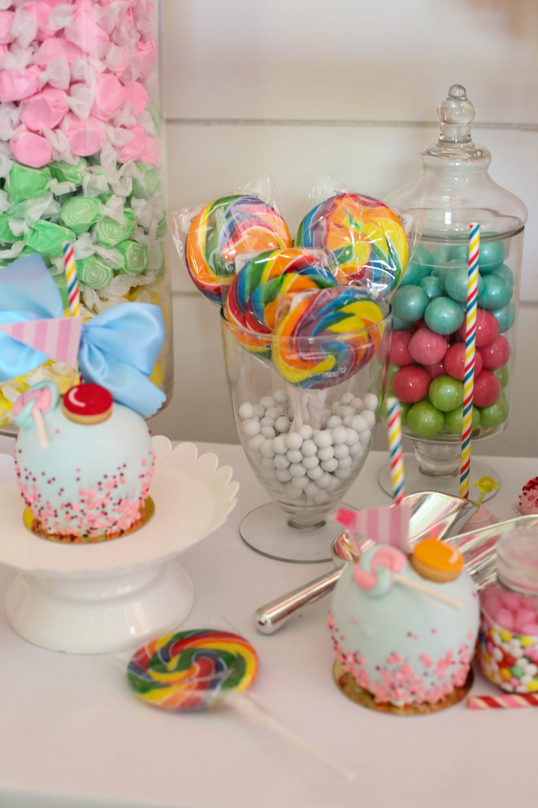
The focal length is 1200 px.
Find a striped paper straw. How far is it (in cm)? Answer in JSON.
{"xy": [469, 359], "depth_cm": 82.5}
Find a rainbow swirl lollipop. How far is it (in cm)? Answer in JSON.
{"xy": [191, 669], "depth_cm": 67.6}
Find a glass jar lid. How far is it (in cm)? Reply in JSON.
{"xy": [457, 182], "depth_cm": 90.4}
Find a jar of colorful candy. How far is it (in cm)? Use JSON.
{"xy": [444, 301], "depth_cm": 85.2}
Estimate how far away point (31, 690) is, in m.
0.689
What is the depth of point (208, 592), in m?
0.772
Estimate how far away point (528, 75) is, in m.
0.983
